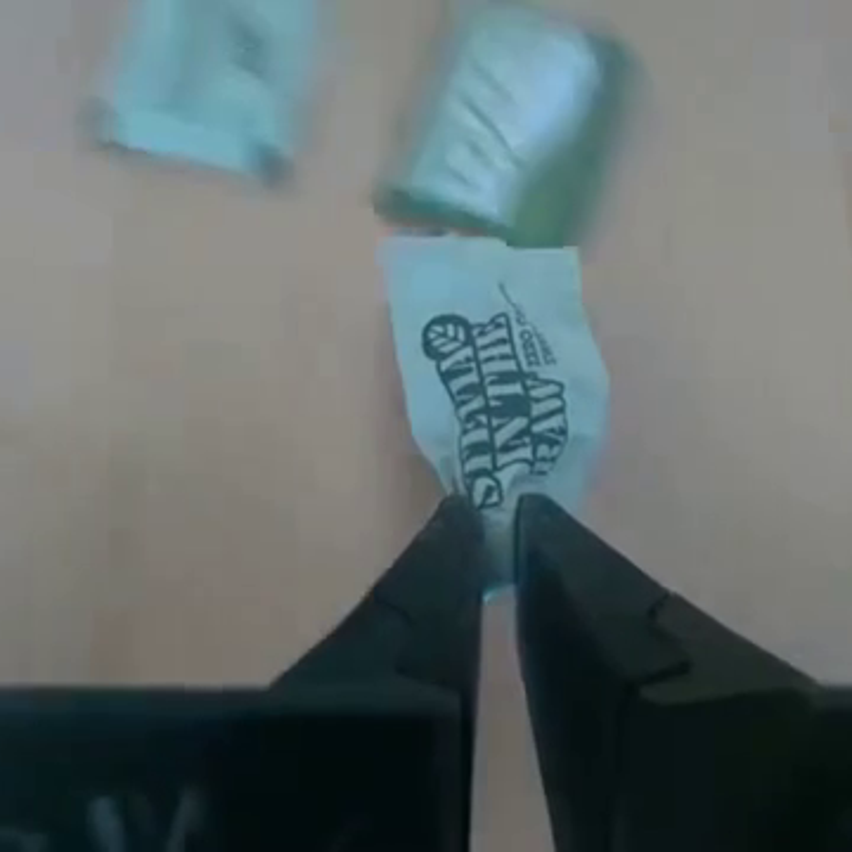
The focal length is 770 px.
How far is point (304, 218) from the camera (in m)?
0.142
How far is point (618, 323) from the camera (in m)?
0.143
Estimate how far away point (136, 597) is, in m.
0.125
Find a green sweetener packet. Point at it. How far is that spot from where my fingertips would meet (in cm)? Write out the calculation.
Where the fingertips would meet: at (483, 558), depth ≈ 10.9 cm
Green sweetener packet: at (498, 169), depth ≈ 14.4 cm
Forward = object depth - fingertip depth = 14.4 - 10.9 = 3.5 cm
Right of the fingertips ≈ 0.6 cm
Down from the fingertips ≈ -6.7 cm
Total distance = sqrt(forward^2 + right^2 + down^2) = sqrt(3.5^2 + 0.6^2 + (-6.7)^2) = 7.6 cm
